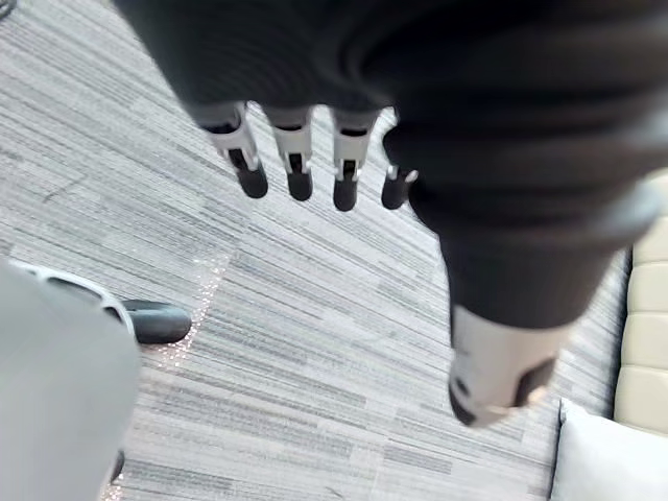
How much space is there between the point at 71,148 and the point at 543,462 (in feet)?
4.118

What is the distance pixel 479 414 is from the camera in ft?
0.314

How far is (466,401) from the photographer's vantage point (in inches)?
3.78

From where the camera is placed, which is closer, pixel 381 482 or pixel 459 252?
pixel 459 252

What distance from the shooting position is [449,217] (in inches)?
2.63

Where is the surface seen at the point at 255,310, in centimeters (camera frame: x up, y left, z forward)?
(-9.4, 16.4, 59.1)

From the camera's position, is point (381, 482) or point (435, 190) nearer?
point (435, 190)

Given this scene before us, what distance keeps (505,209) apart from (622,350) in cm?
134.5

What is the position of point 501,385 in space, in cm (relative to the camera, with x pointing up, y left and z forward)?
(-3.4, -4.3, 8.6)

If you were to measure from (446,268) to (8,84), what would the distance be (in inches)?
28.29

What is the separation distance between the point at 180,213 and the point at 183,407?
1.078 feet

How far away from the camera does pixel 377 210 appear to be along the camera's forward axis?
2.383 ft

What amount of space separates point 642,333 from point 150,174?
142.1 cm

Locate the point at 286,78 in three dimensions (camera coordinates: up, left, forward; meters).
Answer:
(0.038, 0.012, 0.066)

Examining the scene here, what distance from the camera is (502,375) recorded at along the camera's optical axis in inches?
3.30

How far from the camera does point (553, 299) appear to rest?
0.070 metres

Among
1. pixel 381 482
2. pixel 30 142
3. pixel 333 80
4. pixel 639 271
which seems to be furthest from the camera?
pixel 639 271

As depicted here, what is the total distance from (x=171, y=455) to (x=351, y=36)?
0.644m

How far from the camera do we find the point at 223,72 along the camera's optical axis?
71mm

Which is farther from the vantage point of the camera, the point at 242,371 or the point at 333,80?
the point at 242,371

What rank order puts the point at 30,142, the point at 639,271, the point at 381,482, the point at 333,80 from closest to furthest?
1. the point at 333,80
2. the point at 30,142
3. the point at 381,482
4. the point at 639,271

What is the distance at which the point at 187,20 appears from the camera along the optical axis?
0.063m

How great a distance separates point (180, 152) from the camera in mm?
566
